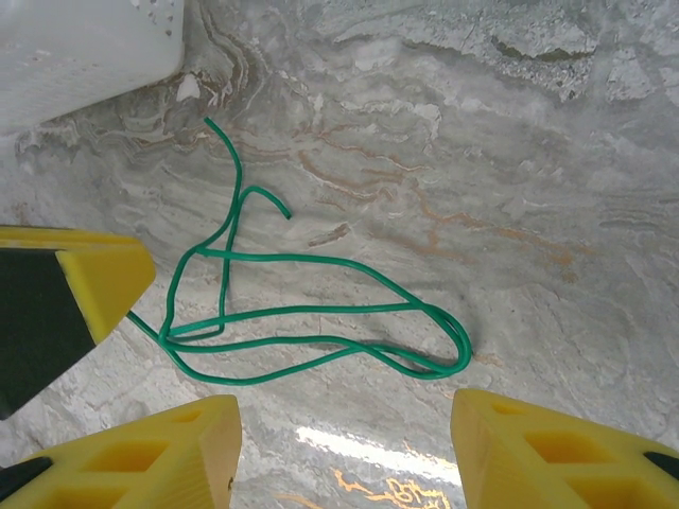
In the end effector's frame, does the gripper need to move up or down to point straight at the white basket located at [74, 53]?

up

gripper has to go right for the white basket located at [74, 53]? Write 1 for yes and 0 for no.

0

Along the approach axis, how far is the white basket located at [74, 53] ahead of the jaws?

around 16.5 cm

